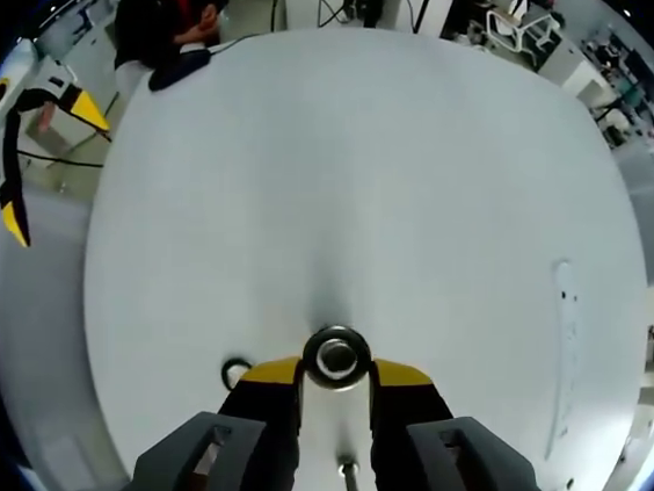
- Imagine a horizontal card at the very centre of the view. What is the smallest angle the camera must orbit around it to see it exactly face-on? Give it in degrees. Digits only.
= 15
